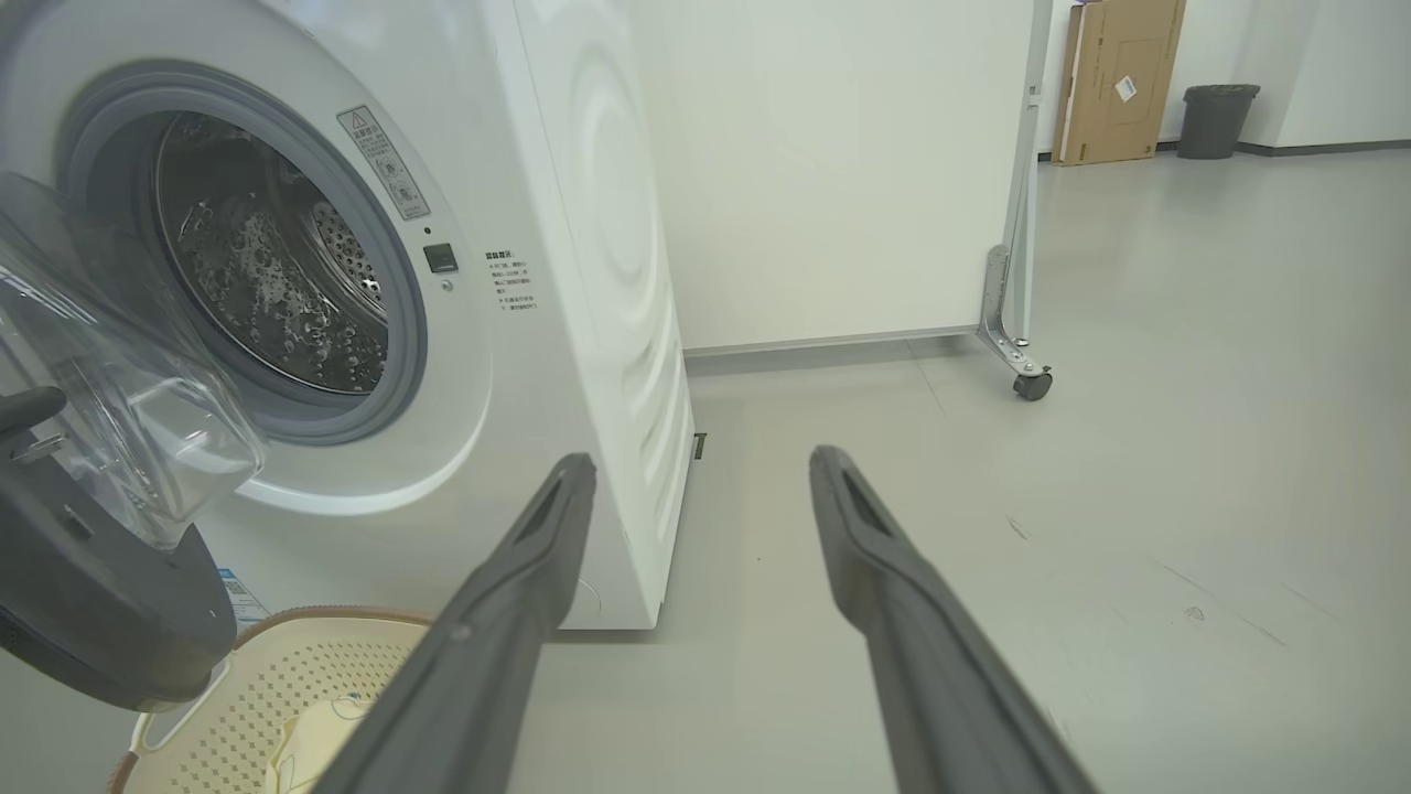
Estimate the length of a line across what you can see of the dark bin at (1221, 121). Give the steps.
Actual size ≈ 24.9 cm
Edge pixels: (1184, 117), (1242, 124)
Size in the image = √((1242 - 1184)² + (124 - 117)²) = 58 px
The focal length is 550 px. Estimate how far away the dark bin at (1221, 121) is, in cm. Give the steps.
Depth = focal length · actual size / size in the image = 550 · 24.9 / 58 = 236.1 cm
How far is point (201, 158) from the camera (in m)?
0.524
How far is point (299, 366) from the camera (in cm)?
54.5
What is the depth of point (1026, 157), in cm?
93.6
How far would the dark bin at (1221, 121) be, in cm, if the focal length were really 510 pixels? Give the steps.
Depth = focal length · actual size / size in the image = 510 · 24.9 / 58 = 218.9 cm
